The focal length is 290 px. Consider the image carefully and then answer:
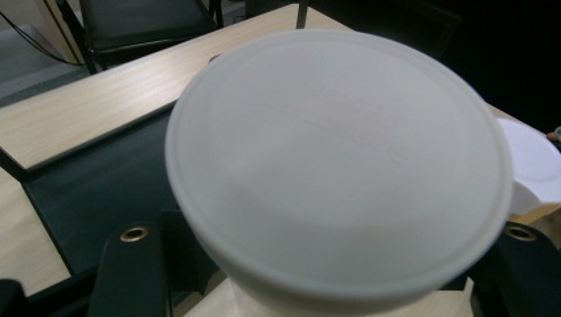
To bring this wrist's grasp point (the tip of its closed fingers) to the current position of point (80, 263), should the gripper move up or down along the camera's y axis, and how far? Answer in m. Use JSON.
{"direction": "down", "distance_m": 0.082}

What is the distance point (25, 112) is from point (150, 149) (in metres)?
0.167

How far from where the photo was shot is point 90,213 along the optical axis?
0.271 meters

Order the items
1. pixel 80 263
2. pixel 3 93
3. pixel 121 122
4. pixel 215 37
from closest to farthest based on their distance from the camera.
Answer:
1. pixel 80 263
2. pixel 121 122
3. pixel 215 37
4. pixel 3 93

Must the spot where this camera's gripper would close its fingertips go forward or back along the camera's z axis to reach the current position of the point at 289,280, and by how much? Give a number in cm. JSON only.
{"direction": "back", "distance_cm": 5.9}

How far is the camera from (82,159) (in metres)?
0.306

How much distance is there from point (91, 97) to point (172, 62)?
12.2 cm

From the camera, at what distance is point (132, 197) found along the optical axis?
0.286 m

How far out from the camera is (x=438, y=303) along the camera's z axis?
0.798ft

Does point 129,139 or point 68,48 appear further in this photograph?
point 68,48

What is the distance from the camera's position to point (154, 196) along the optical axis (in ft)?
0.948

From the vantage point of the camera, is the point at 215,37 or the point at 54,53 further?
the point at 54,53

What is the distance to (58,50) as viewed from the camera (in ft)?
4.794

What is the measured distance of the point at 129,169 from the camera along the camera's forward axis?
1.002ft

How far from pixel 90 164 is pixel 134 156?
43 millimetres

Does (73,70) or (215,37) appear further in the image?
(73,70)

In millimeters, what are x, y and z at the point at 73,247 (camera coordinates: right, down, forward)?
(-182, 78, 250)

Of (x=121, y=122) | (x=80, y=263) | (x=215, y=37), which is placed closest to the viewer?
(x=80, y=263)

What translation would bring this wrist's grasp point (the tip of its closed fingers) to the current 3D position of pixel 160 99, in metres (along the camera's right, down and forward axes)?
(-0.169, -0.086, 0.267)

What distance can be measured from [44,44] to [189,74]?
5.070 ft

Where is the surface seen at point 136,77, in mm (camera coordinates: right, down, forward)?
(-203, -115, 403)

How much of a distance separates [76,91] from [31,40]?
1449 mm

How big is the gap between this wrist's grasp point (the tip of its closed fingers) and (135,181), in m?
0.245

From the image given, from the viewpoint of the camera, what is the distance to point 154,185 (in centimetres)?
29.7

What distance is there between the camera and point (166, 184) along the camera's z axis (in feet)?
0.980

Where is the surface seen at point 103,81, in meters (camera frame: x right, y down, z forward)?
(-0.242, -0.107, 0.391)

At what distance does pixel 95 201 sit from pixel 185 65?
0.241 metres
